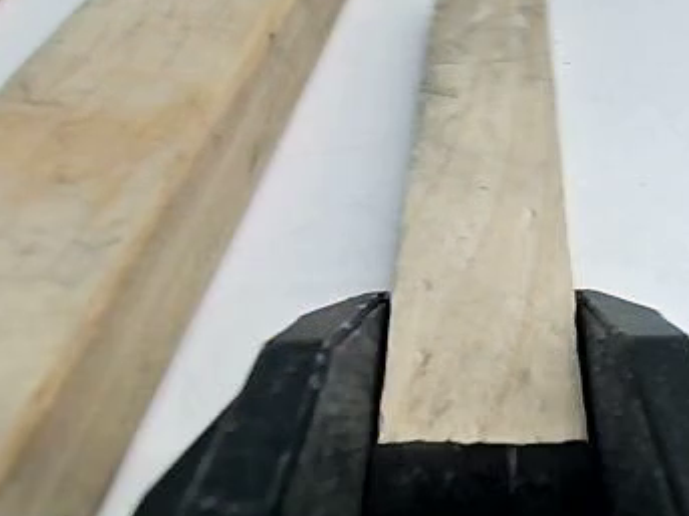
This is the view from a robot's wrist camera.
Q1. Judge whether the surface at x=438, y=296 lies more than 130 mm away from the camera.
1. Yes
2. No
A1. 2

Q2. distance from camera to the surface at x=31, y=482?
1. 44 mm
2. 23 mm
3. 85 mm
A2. 3

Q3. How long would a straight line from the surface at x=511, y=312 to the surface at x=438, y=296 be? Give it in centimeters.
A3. 1.1 cm

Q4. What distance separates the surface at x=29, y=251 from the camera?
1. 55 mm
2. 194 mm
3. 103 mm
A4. 3

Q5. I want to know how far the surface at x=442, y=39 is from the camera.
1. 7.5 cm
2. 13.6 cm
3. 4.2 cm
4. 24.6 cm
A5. 2

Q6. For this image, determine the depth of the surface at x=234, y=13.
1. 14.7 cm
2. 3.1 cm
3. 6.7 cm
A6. 1

